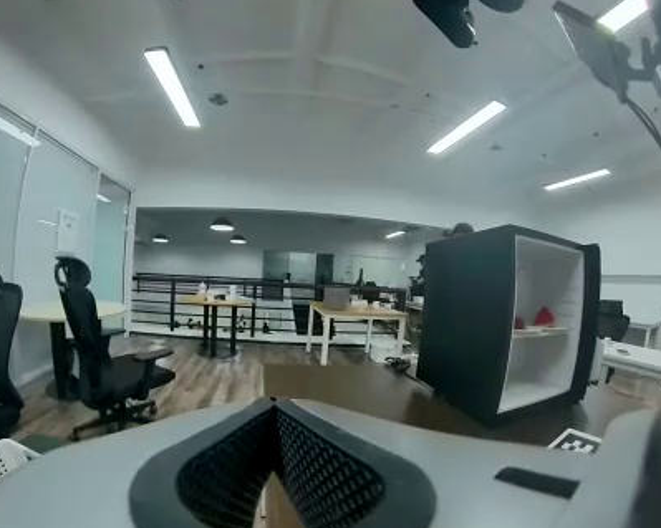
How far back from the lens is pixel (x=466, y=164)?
469 cm
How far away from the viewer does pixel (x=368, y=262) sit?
573 cm
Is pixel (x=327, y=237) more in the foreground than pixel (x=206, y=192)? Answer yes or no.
no
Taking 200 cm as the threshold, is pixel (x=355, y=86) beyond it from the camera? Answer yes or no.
yes
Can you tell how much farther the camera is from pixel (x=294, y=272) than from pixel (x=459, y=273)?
458 cm
